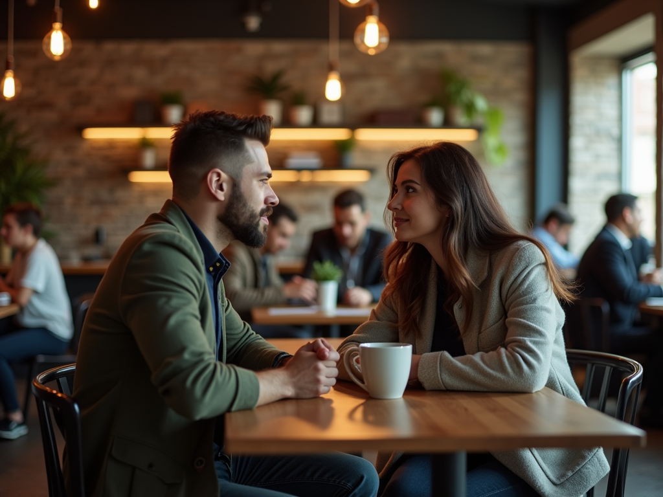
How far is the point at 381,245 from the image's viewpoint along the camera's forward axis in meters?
4.31

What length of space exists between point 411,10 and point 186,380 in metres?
6.49

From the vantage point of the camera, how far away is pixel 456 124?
6.95m

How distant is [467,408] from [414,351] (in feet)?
1.64

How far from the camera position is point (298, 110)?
6.82 metres

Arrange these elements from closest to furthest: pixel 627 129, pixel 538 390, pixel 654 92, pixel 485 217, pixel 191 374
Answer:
pixel 191 374 < pixel 538 390 < pixel 485 217 < pixel 654 92 < pixel 627 129

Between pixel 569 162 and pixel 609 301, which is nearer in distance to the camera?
pixel 609 301

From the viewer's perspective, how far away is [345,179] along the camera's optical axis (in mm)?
7195

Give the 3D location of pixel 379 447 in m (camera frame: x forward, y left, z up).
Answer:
(1.14, -0.08, -0.32)

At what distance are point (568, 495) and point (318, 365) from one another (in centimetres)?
64

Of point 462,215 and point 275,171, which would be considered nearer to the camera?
point 462,215

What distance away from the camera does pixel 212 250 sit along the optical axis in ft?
5.17

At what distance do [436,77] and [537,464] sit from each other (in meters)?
6.01

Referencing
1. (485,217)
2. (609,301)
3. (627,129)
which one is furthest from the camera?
(627,129)

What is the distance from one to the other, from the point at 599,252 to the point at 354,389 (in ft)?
10.3

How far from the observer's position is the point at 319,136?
706cm

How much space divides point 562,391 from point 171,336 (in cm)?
91

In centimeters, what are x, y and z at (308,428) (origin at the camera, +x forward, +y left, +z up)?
(123, 4, -31)

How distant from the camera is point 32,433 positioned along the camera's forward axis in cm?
396

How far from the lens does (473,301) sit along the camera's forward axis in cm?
175

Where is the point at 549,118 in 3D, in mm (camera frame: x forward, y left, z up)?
(7078, -2158, 1292)

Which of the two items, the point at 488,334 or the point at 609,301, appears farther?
the point at 609,301

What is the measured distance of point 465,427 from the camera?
4.00 ft
